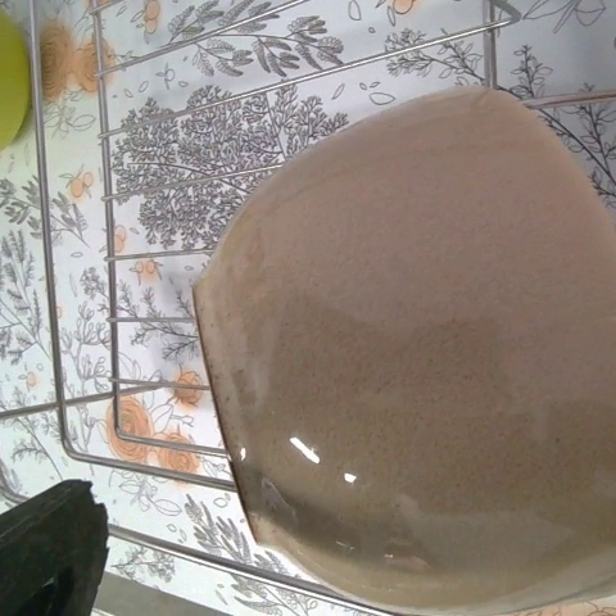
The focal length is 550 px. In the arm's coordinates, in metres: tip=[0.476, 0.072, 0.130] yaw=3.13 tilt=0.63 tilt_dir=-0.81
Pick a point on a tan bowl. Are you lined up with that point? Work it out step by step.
Tan bowl: at (439, 334)
Going straight down, the gripper lands at: (367, 508)
Gap right in the picture ≈ 0.016 m
Gap up in the picture ≈ 0.030 m
Picture right, in the arm's axes = (cos(yaw), sin(yaw)) = (cos(3.13), sin(3.13)) = (-1.000, 0.012)
Picture up, in the arm's axes = (-sin(yaw), cos(yaw)) = (-0.012, -1.000)
Move = gap right × picture right + gap up × picture up = 0.016 × (-1.000, 0.012) + 0.030 × (-0.012, -1.000) = (-0.016, -0.030) m
New position = tip + move = (0.476, 0.072) + (-0.016, -0.030) = (0.460, 0.042) m
Distance to move = √((-0.016)² + (-0.030)²) = 0.034 m
Lined up (within 0.02 m)? 0.034 ≥ 0.02, so no
